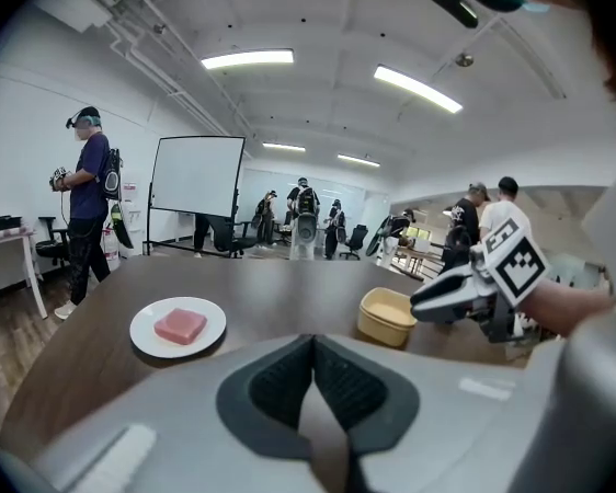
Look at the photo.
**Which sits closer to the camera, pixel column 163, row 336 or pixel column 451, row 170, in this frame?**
pixel column 163, row 336

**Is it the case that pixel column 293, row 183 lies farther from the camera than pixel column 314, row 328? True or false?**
true

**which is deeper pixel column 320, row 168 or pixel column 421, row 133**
pixel column 320, row 168

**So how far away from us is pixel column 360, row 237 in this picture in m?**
4.79 meters

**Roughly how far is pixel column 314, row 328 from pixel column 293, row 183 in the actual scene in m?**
5.23 meters

